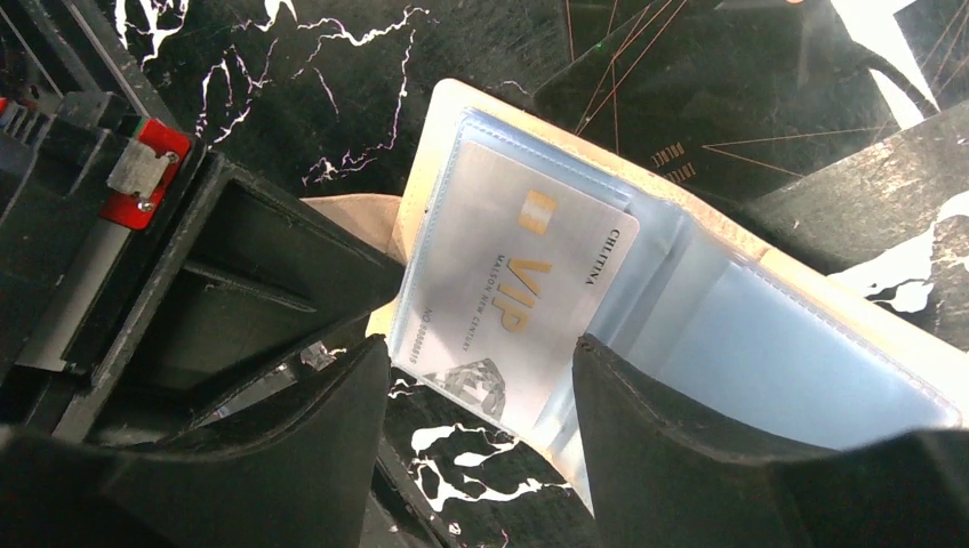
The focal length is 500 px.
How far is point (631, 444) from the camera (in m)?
0.088
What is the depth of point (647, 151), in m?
0.130
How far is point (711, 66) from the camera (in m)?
0.118
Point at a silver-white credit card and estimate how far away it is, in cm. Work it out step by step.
Location: (522, 250)
Edge pixels: (417, 249), (585, 329)
Apparent size = sqrt((585 - 417)^2 + (329 - 249)^2) = 186 px
Actual size: about 6.0 cm
Distance = focal length * actual size / apparent size = 500 * 6.0 / 186 = 16.1 cm
